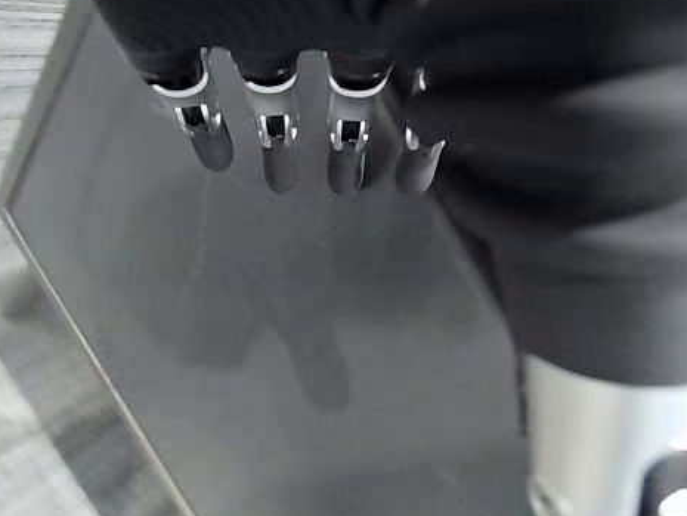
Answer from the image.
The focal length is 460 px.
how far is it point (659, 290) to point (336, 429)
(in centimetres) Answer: About 26.0 cm
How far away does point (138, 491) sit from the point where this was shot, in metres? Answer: About 0.591 m
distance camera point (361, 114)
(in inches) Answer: About 5.7 in
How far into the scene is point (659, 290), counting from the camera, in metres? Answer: About 0.067 m
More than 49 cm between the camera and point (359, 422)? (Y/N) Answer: N
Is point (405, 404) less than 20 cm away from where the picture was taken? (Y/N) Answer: N
